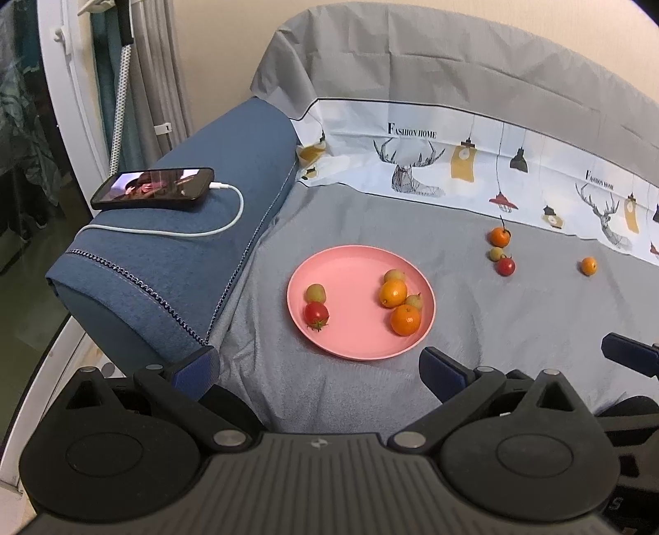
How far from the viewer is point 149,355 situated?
26.8cm

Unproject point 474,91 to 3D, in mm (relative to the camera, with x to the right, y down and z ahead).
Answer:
(361, -436, 566)

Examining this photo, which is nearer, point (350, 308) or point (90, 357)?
point (350, 308)

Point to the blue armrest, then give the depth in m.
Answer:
(173, 263), 0.287 m

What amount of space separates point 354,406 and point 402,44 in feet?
2.42

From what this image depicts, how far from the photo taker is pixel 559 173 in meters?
0.62

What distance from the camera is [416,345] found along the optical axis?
0.37 m

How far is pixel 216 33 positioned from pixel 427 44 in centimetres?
66.2

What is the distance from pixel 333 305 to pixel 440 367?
0.974 feet

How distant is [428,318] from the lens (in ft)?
1.25

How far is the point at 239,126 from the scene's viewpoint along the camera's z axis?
52.3cm

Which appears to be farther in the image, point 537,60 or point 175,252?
point 537,60

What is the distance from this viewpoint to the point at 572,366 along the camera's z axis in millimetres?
324

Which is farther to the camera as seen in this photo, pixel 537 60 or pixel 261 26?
pixel 261 26

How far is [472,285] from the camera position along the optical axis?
445mm

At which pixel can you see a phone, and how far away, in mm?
[152, 187], 322 mm

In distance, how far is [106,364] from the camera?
775 mm

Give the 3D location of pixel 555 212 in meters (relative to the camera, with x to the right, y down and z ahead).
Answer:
(0.578, -0.155, 0.587)

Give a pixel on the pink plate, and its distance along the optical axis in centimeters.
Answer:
[354,341], 37.4 centimeters

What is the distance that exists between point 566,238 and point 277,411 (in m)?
0.69
